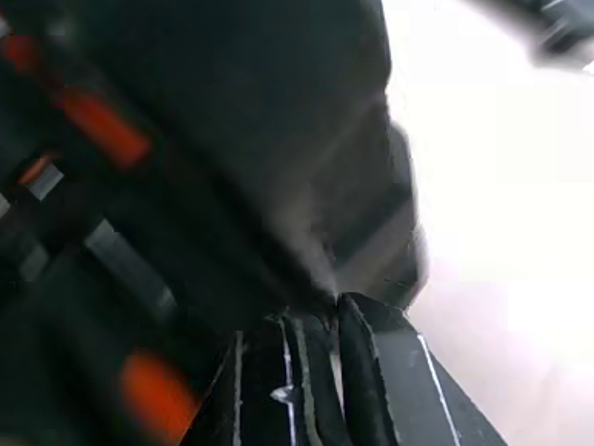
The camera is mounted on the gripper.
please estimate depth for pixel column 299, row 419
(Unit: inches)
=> 2.5
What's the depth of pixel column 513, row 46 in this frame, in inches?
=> 13.9
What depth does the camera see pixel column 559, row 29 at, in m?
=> 0.354
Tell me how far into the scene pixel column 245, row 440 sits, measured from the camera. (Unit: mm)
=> 61
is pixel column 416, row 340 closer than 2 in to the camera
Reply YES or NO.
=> NO
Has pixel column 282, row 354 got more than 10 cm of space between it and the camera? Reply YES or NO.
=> NO
